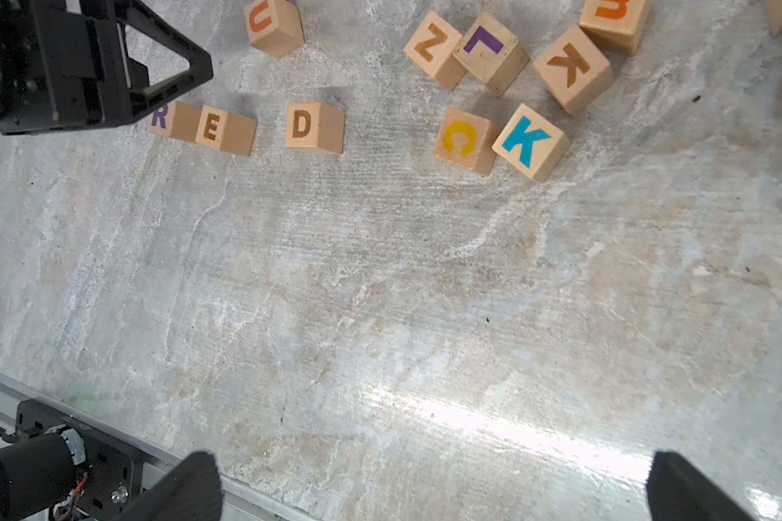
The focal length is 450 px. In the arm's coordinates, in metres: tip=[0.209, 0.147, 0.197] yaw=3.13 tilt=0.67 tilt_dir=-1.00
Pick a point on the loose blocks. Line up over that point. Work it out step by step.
Loose blocks: pixel (522, 141)
Spot straight below the gripper: (572, 337)
Error right in the picture ≈ -0.020 m
Error up in the picture ≈ 0.104 m
Picture right, in the arm's axes = (cos(yaw), sin(yaw)) = (cos(3.13), sin(3.13)) = (-1.000, 0.012)
Picture up, in the arm's axes = (-sin(yaw), cos(yaw)) = (-0.012, -1.000)
Move = error right · picture right + error up · picture up = -0.020 · (-1.000, 0.012) + 0.104 · (-0.012, -1.000) = (0.019, -0.104) m
Goal = tip + move = (0.209, 0.147) + (0.019, -0.104) = (0.228, 0.043) m
Distance to move = √(0.019² + (-0.104)²) = 0.106 m
Lined up before the move (within 0.02 m)? 0.106 ≥ 0.02, so no
